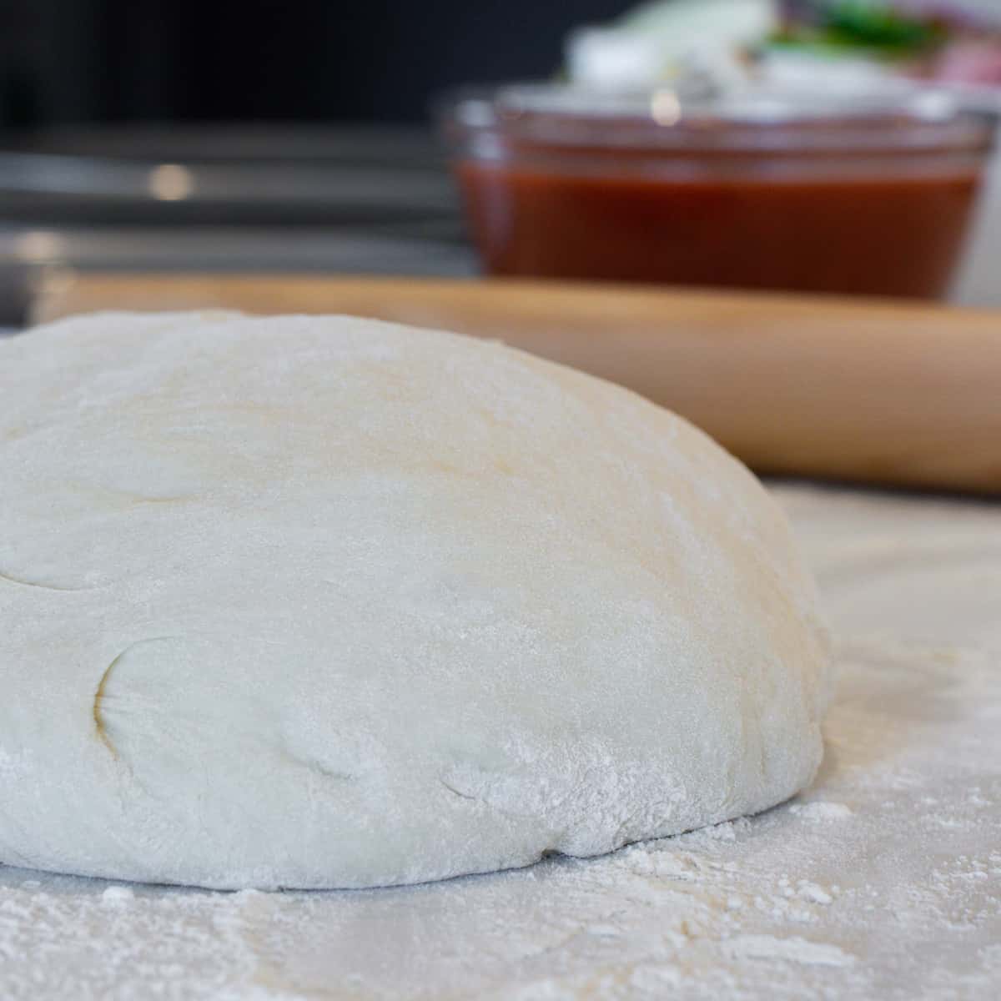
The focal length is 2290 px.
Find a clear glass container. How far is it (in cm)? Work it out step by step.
Pixel: (720, 188)
Endpoints: (455, 172), (976, 192)
Size in pixels = sqrt((976 - 455)^2 + (192 - 172)^2) = 521 px
True size: about 15.0 cm
Depth = focal length * true size / size in pixels = 2290 * 15.0 / 521 = 65.9 cm
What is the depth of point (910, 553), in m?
0.564
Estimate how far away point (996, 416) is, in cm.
59.5
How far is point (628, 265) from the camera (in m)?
0.671
